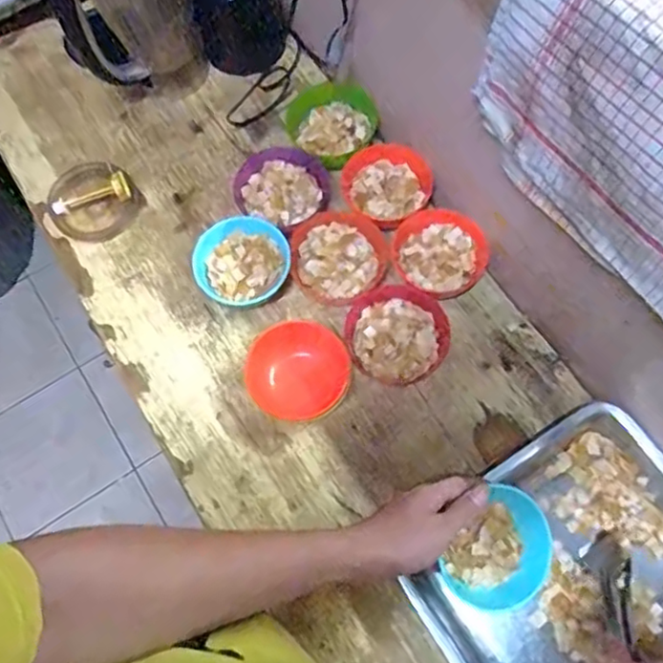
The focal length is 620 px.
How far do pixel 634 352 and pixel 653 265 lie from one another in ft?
0.485

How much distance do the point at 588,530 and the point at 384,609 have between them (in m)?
0.232

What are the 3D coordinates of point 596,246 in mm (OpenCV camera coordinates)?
(230, -73, 542)

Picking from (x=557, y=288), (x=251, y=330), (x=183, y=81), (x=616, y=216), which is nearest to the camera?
(x=616, y=216)

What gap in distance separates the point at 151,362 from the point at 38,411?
0.903 meters

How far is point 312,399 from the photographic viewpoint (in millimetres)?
701

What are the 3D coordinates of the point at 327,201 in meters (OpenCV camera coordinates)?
(-0.005, -0.164, 0.786)

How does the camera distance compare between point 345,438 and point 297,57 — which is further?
point 297,57

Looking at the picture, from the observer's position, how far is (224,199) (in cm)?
79.8

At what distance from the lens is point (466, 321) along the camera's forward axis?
749 mm

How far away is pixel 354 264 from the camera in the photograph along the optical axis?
75.7 cm

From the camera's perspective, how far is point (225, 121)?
864 mm

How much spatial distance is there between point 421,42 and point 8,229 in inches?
44.36

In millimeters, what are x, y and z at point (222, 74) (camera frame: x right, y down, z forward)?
(-156, -368, 892)

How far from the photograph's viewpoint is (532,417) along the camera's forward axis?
0.706 meters

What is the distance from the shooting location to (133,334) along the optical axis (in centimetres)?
75.3

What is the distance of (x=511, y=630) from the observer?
0.638 meters

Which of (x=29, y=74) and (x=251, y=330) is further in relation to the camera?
(x=29, y=74)

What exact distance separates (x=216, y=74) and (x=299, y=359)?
464 mm

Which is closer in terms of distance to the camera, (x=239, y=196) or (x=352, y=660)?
(x=352, y=660)

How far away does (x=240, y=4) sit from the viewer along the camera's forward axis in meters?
0.863

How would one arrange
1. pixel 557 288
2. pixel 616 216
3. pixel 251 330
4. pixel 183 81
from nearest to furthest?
pixel 616 216, pixel 557 288, pixel 251 330, pixel 183 81

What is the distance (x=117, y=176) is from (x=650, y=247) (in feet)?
2.002
